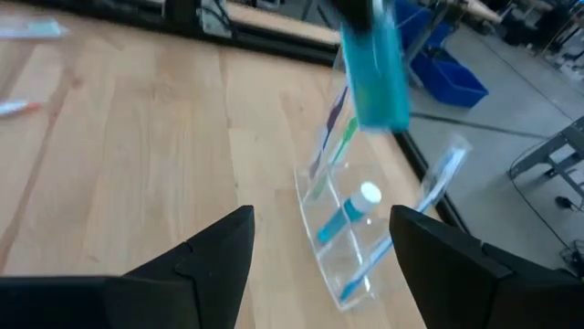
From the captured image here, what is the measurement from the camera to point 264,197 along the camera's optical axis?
13.69 inches

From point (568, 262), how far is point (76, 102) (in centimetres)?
267.1

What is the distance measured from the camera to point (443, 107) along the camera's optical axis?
2749 millimetres

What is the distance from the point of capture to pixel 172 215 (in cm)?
29.4

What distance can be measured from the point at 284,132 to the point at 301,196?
113 millimetres

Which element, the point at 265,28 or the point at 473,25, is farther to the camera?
the point at 473,25

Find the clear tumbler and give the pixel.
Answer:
(342, 239)

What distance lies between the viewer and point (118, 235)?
0.868 feet

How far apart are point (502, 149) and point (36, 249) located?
320.0cm

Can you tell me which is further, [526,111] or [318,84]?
[526,111]

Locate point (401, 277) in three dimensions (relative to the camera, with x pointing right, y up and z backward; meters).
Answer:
(0.127, -0.131, -0.345)

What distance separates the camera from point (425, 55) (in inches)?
112.27

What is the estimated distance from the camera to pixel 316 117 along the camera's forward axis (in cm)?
48.6

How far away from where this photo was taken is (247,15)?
24.07 inches

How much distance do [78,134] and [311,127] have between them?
302 mm

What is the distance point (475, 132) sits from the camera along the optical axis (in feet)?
8.748

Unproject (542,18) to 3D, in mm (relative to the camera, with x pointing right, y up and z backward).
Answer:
(3769, 2222, -4414)

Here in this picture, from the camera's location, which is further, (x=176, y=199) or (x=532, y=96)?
(x=532, y=96)
